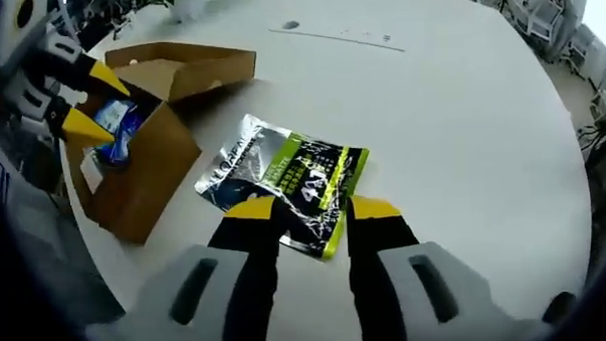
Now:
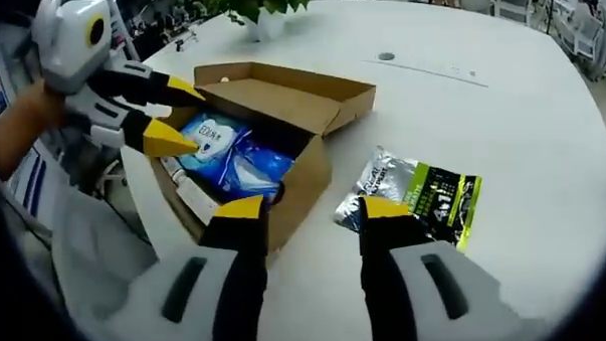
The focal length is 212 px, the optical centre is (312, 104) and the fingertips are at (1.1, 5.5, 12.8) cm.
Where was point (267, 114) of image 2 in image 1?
[137, 86]
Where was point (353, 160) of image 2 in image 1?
[223, 130]
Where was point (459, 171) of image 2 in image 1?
[343, 143]
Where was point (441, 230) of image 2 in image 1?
[310, 213]
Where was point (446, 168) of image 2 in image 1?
[326, 140]
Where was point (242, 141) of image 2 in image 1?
[128, 116]
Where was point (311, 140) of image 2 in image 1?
[158, 107]
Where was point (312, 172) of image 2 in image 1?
[165, 141]
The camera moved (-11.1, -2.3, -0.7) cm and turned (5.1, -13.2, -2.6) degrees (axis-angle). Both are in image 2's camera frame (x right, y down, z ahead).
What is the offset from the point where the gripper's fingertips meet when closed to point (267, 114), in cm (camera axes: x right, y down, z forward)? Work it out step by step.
In image 1: (137, 86)
Lens distortion: too large to triangulate
Estimated depth ≈ 25.2 cm
Right of the camera = (x − centre x) × depth / focal length = (267 − 312) × 25.2 / 212 = -5.3 cm
Down from the camera = (y − centre y) × depth / focal length = (114 − 104) × 25.2 / 212 = 1.2 cm
From the fingertips = (right, down, depth) − fingertips = (-5.3, 1.2, 25.2) − (1.1, 5.5, 12.8) = (-6.4, -4.3, 12.4) cm
Is that point where the fingertips would close? no
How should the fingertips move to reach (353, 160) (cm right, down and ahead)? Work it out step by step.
In image 1: (223, 130)
Lens distortion: too large to triangulate
Estimated depth ≈ 28.1 cm
Right of the camera ≈ 5.7 cm
Down from the camera ≈ 7.6 cm
From the fingertips = (right, down, depth) − fingertips = (5.7, 7.6, 28.1) − (1.1, 5.5, 12.8) = (4.6, 2.1, 15.3) cm
Is that point where the fingertips would close? no
